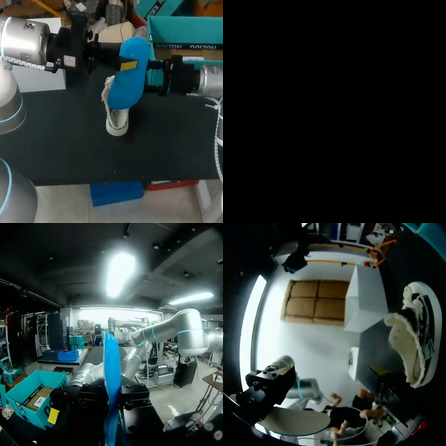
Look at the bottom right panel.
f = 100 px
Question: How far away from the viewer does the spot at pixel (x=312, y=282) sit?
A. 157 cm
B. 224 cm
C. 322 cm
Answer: A

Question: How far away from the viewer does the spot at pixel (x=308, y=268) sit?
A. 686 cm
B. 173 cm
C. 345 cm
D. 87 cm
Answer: B

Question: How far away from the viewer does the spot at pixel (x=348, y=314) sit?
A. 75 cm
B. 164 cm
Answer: A

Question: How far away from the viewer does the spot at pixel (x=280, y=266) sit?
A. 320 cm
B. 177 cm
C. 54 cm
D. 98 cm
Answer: B

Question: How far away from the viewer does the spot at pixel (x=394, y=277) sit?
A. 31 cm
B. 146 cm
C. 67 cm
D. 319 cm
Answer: A

